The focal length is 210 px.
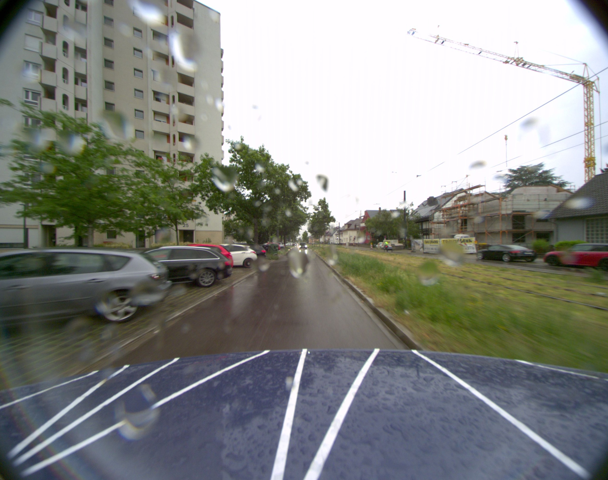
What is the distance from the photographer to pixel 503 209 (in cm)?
2689

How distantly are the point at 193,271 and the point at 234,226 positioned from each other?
3278 centimetres

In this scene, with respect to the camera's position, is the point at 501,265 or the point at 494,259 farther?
the point at 494,259

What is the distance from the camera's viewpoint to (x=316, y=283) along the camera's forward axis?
8.49 m

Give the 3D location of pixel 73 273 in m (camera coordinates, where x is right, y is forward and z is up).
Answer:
(-4.33, 4.00, -0.59)

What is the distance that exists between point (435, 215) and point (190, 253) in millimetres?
43986

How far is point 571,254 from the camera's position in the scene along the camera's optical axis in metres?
12.2

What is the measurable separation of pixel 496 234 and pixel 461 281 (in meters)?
26.5

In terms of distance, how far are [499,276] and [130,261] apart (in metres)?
13.5

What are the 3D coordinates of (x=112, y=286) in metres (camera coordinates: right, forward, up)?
(-3.60, 3.99, -0.81)

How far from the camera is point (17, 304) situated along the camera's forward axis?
3360 mm

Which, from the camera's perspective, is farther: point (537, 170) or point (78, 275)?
point (537, 170)

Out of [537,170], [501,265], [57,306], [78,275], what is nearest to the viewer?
[57,306]

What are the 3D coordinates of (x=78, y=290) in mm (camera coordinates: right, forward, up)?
(-3989, 3753, -849)

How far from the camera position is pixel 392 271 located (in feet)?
30.2

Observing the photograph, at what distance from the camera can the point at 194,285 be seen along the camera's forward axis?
7343 millimetres

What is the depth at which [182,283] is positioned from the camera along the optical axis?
6969 millimetres

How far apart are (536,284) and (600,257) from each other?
23.0 feet

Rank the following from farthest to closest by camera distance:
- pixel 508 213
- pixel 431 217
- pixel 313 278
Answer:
1. pixel 431 217
2. pixel 508 213
3. pixel 313 278

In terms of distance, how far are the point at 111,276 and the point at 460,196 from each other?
42400 mm

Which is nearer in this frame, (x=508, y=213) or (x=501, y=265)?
(x=501, y=265)

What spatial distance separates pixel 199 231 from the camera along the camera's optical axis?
103 feet

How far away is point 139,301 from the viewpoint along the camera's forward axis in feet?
13.8
